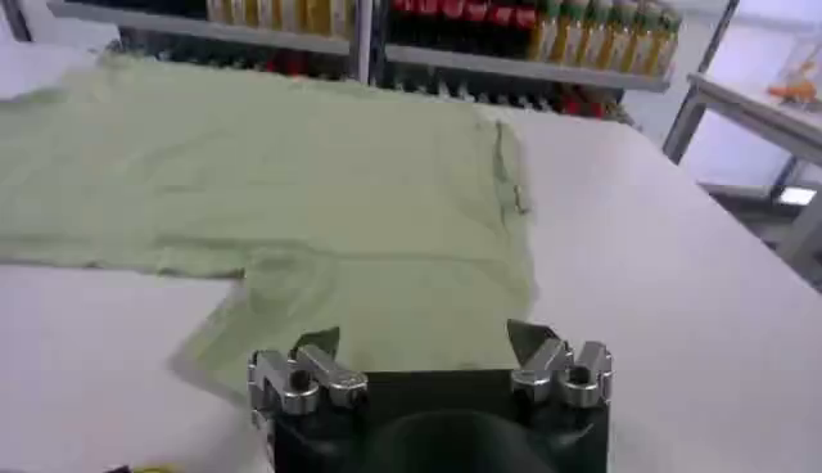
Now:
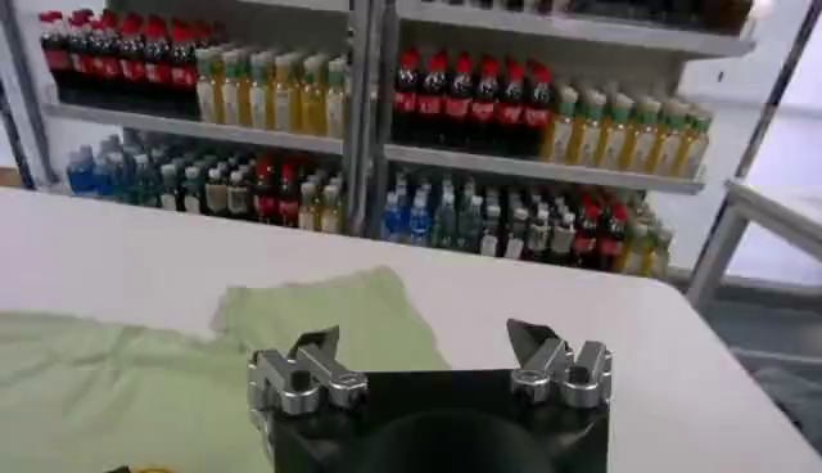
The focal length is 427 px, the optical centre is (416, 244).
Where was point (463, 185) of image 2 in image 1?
[456, 86]
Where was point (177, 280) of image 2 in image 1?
[269, 107]
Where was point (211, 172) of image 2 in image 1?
hidden
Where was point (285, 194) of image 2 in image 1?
hidden
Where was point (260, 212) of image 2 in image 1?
hidden
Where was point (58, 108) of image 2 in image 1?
[63, 5]
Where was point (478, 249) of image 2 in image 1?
hidden
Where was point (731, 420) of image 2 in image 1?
[661, 184]
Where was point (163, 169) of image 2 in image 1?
hidden
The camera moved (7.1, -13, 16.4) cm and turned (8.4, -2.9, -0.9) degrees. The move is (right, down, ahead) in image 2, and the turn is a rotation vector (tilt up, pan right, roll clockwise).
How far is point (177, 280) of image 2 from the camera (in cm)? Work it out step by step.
In image 1: (269, 107)
Lens distortion: small
With the camera's turn undone = (269, 107) rotated by (-8.4, 2.9, 0.9) degrees = (299, 173)
Shift in x = 299 - 177 = 122 px
Pixels from centre = 299 - 416 = -117 px
Depth = (focal length * move right - pixels from centre * move ahead) / shift = (427 * 7.1 - (-117) * 16.4) / 122 = (3031.7 - (-1918.8)) / 122 = 4950.5 / 122 = 40.6 cm
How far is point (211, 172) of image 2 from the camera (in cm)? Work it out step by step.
In image 1: hidden, so can't triangulate
Estimated depth ~ 127.1 cm
